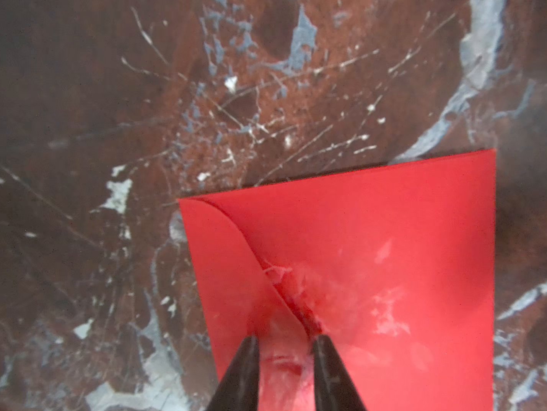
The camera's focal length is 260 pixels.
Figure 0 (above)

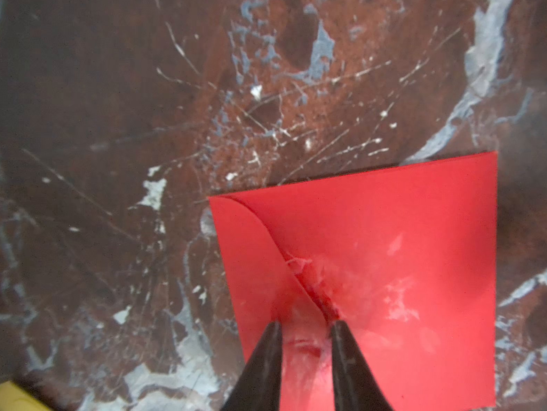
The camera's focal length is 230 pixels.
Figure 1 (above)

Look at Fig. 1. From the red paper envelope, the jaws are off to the left as seen in the photo.
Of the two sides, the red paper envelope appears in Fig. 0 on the right.
